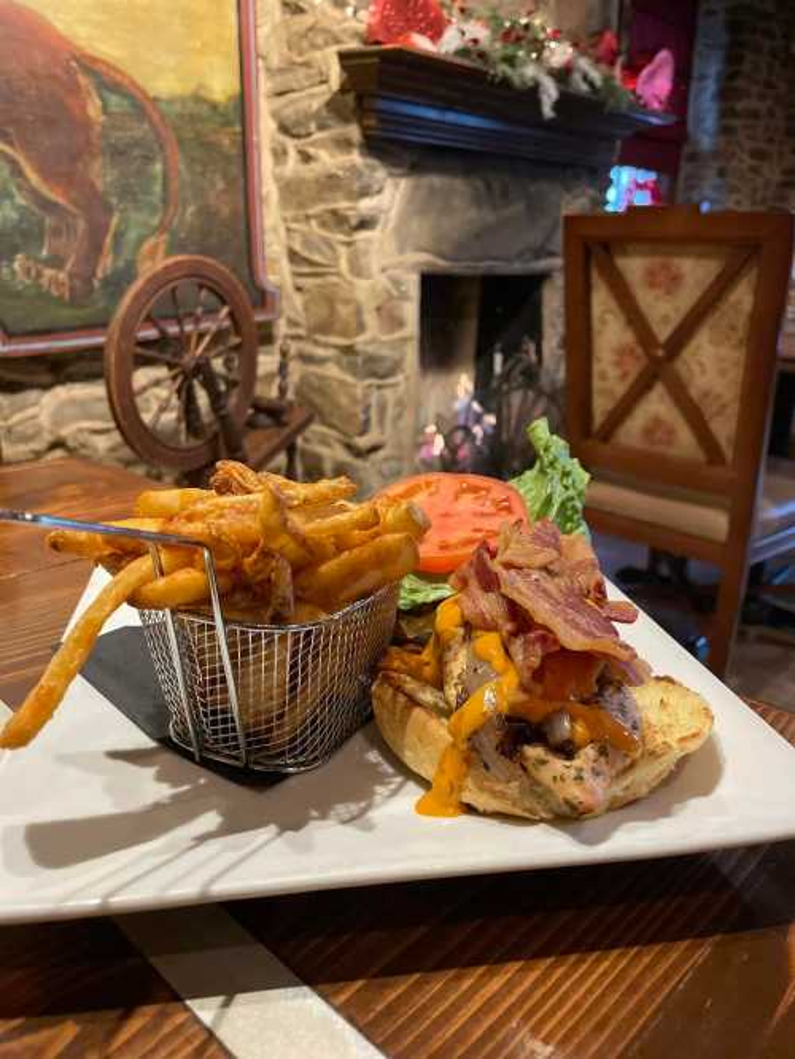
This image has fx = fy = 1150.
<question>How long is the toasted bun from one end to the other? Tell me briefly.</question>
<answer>10.3 centimeters end to end.</answer>
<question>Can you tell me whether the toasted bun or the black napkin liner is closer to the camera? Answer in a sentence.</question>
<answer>The toasted bun is closest.</answer>
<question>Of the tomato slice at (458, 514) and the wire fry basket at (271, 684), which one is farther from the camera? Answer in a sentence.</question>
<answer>The tomato slice sits farther back.</answer>
